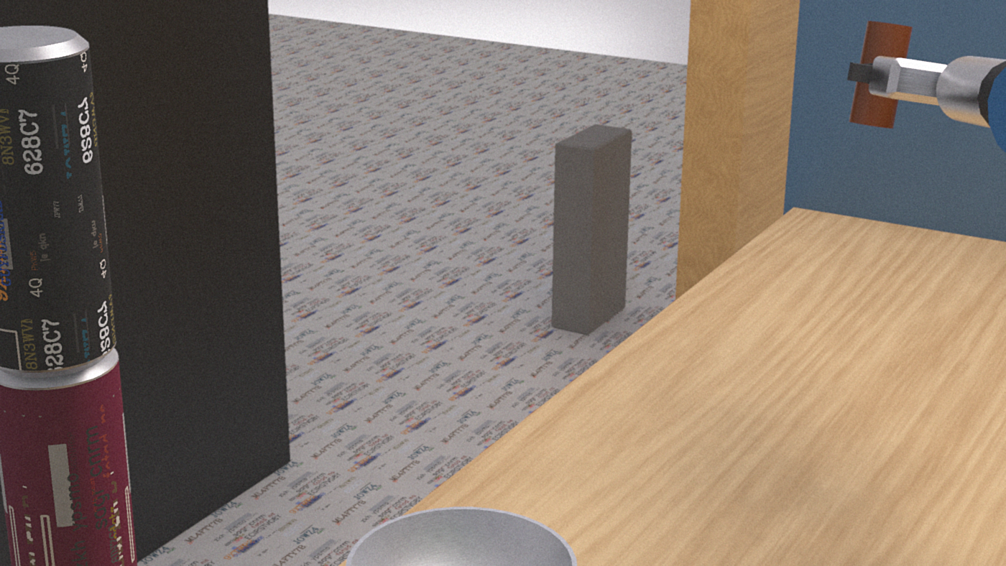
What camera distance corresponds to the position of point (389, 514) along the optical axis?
2458 millimetres

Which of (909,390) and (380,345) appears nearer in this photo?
(909,390)

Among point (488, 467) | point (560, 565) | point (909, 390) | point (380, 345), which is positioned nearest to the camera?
point (560, 565)

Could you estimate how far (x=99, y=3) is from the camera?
6.636 feet

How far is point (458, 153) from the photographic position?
449.0 centimetres

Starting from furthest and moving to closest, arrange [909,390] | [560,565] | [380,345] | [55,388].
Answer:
[380,345]
[909,390]
[560,565]
[55,388]

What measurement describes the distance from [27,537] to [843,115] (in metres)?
1.227

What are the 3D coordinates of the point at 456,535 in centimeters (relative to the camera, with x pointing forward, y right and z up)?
(97.6, -3.0, -16.5)

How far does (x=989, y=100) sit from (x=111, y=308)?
1.641ft

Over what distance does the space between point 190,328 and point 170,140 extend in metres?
0.304

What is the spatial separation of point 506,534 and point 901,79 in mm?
388

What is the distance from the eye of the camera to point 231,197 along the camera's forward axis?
2.346 m

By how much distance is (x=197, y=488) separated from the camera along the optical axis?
240.4 cm

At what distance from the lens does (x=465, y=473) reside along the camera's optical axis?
112.0cm

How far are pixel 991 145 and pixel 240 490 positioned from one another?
141.2cm

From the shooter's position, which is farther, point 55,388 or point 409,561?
point 409,561

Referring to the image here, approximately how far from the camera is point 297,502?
249.4 cm

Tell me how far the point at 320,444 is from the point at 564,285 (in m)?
0.717

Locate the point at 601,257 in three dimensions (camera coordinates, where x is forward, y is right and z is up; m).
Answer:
(3.153, 0.207, 0.054)

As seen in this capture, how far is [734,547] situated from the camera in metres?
1.023

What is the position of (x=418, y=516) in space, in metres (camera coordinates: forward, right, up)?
(0.969, -0.055, -0.151)

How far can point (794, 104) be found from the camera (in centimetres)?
169.6

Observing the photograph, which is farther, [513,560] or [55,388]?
[513,560]
